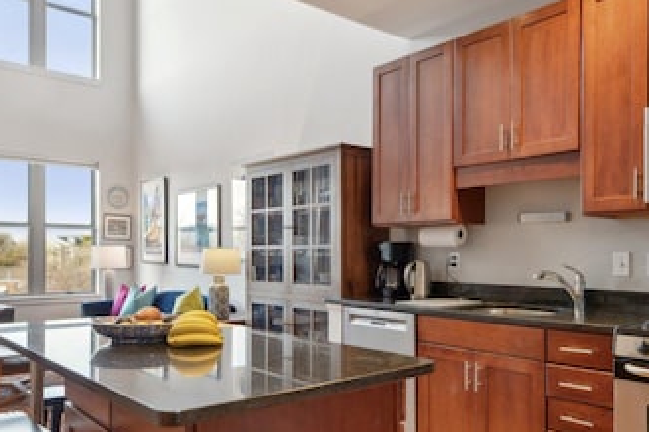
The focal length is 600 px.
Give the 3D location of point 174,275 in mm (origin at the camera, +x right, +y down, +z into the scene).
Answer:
(-1820, 738, 7333)

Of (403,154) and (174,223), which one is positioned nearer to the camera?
(403,154)

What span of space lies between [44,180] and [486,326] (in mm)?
6581

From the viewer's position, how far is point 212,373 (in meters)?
1.54

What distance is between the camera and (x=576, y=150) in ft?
9.52

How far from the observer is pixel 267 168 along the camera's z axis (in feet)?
15.1

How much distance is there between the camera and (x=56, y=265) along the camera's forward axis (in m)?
7.71

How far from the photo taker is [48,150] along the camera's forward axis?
25.3 ft

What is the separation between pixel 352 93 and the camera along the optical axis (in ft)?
15.6

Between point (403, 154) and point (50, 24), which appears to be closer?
point (403, 154)

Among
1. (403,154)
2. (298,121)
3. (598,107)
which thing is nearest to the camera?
(598,107)

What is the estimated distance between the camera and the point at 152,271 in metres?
7.82

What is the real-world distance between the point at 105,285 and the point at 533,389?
6485 millimetres

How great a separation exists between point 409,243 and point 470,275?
0.46 meters

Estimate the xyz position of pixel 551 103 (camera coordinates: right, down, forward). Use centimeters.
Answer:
(112, -55, 299)

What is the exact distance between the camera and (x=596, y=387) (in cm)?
242

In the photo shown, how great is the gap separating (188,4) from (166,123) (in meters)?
1.40

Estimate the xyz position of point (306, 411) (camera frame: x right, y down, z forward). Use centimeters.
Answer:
(-4, 48, 144)

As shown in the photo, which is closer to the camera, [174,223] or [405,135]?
[405,135]

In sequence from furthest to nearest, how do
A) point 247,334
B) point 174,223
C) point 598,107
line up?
1. point 174,223
2. point 598,107
3. point 247,334

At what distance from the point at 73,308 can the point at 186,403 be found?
282 inches

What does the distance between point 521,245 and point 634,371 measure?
1.30m

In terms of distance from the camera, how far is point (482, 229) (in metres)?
3.68
